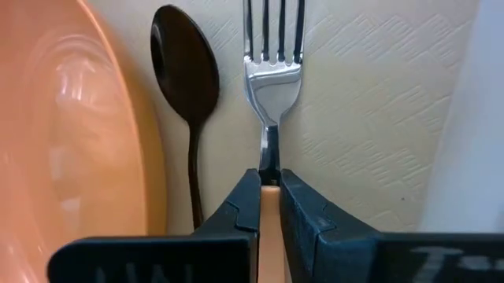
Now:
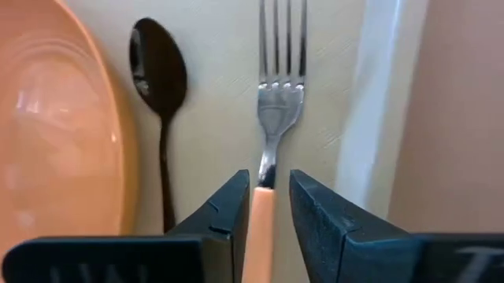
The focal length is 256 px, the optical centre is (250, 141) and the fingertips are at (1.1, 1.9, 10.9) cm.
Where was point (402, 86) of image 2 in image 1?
out of view
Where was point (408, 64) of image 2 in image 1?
out of view
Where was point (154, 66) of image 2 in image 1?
[176, 58]
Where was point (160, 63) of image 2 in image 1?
[182, 54]
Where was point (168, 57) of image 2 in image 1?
[192, 47]
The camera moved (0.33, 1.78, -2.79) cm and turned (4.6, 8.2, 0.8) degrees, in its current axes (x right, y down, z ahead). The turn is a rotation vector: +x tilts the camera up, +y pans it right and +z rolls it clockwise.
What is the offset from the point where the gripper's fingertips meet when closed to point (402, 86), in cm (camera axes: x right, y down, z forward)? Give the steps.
Same point in image 1: out of view, so can't triangulate
Depth ≈ 11.2 cm
Right of the camera = (x − centre x) × depth ÷ focal length = (402 − 250) × 11.2 ÷ 256 = 6.6 cm
Down from the camera = (y − centre y) × depth ÷ focal length = (86 − 141) × 11.2 ÷ 256 = -2.4 cm
From the fingertips = (right, down, depth) − fingertips = (6.6, -2.4, 11.2) − (1.1, 1.9, 10.9) = (5.5, -4.3, 0.3) cm
Would the fingertips close on that exact spot? no
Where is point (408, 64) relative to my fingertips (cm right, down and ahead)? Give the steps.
Same point in image 1: out of view, so can't triangulate
Depth ≈ 11.0 cm
Right of the camera = (x − centre x) × depth ÷ focal length = (408 − 250) × 11.0 ÷ 256 = 6.8 cm
Down from the camera = (y − centre y) × depth ÷ focal length = (64 − 141) × 11.0 ÷ 256 = -3.3 cm
From the fingertips = (right, down, depth) − fingertips = (6.8, -3.3, 11.0) − (1.1, 1.9, 10.9) = (5.7, -5.2, 0.1) cm
Would the fingertips close on that exact spot? no
